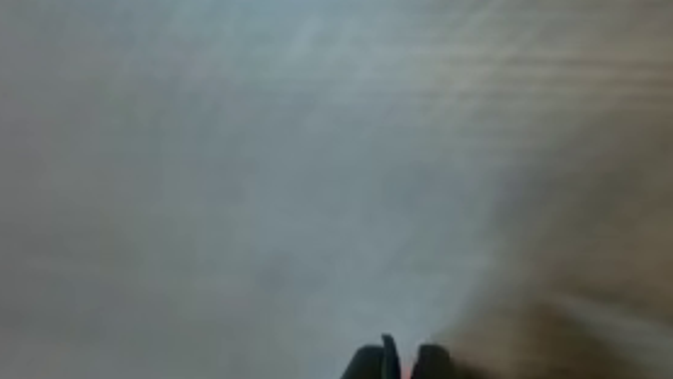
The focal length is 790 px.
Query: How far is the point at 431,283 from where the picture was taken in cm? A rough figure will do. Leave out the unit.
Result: 12
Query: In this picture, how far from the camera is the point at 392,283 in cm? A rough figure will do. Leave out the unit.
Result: 13
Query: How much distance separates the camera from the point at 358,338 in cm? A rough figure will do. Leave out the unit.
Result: 13
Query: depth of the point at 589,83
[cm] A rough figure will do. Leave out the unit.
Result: 11
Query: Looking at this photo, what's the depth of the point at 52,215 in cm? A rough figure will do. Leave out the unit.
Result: 16
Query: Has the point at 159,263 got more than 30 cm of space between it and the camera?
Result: No.
